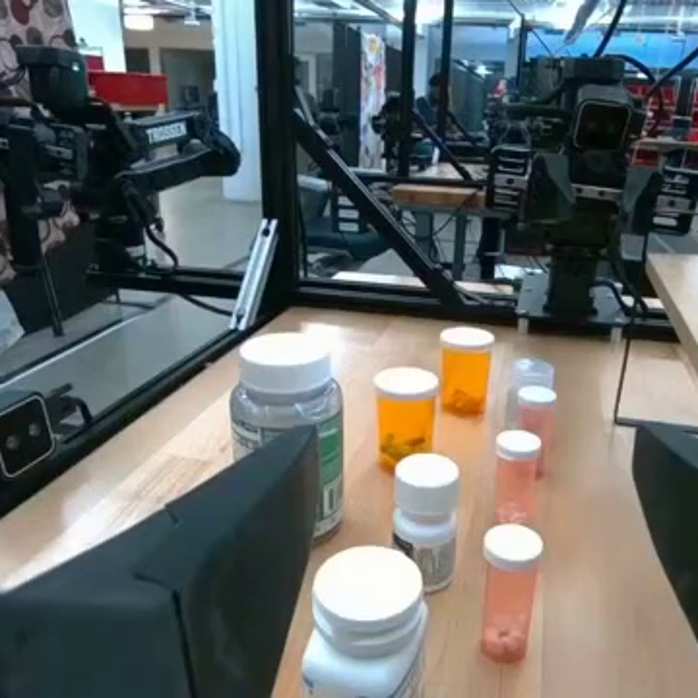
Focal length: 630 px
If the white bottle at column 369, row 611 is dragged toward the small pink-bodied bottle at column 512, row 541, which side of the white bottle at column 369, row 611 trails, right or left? left
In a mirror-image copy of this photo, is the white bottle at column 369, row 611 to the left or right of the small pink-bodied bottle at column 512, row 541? right
